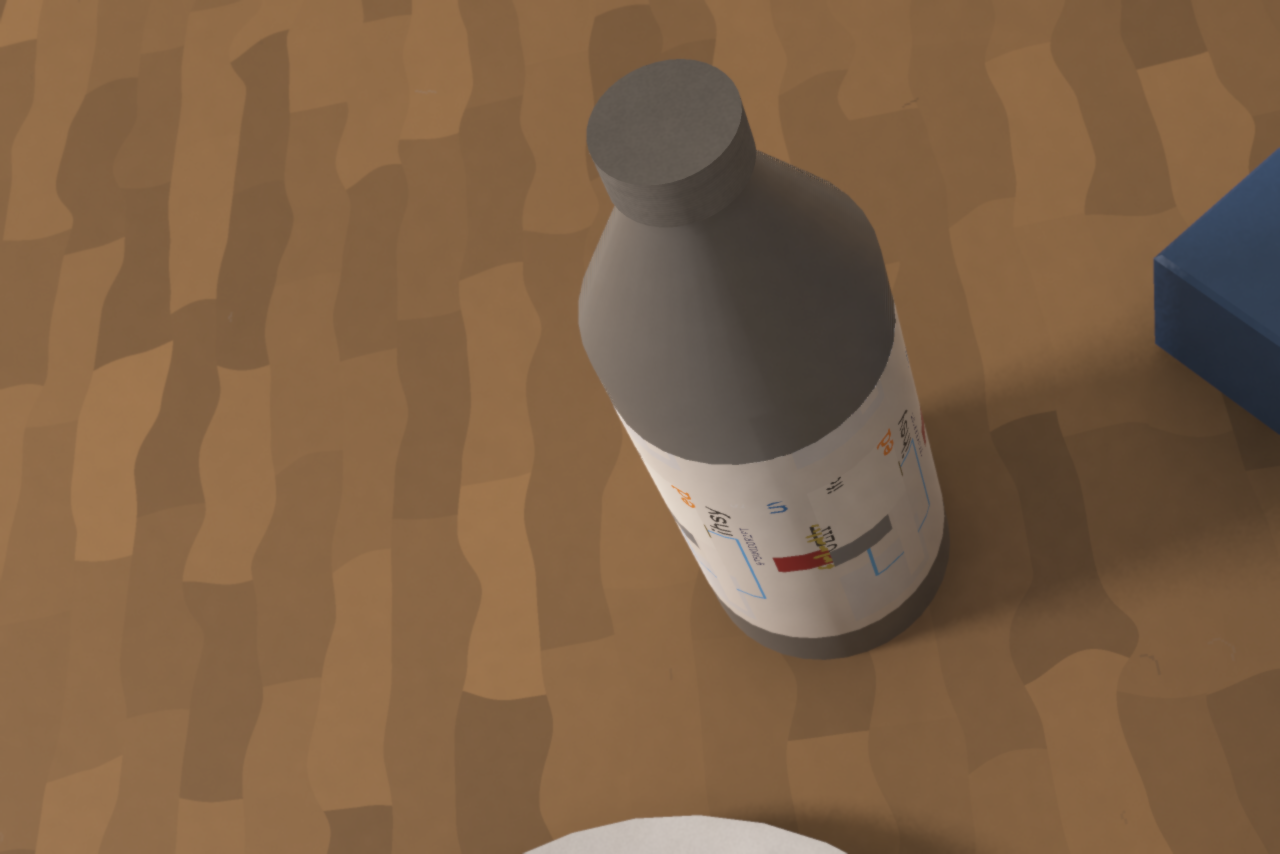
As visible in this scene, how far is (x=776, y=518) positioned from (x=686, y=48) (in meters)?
0.24

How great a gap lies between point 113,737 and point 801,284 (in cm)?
27.3

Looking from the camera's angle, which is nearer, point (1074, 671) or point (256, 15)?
point (1074, 671)

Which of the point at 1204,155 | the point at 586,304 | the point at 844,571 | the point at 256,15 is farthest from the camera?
the point at 256,15

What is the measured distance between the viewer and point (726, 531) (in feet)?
1.30

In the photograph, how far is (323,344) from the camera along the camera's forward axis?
21.83 inches

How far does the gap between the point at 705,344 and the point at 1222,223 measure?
171 mm

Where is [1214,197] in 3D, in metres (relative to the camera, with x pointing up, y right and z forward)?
(0.066, 0.165, 0.494)

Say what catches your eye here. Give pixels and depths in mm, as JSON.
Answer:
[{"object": "bottle", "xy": [760, 369], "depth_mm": 343}]

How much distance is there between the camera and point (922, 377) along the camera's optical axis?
49.0cm

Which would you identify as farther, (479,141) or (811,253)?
(479,141)

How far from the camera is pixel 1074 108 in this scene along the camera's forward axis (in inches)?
20.59

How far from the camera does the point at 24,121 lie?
648 millimetres

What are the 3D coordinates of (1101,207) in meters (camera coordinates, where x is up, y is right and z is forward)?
(0.064, 0.135, 0.503)

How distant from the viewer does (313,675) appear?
49.3 centimetres

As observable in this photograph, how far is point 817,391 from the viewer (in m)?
0.35

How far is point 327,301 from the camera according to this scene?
56.3 cm

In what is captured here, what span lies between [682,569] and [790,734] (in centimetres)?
5.9
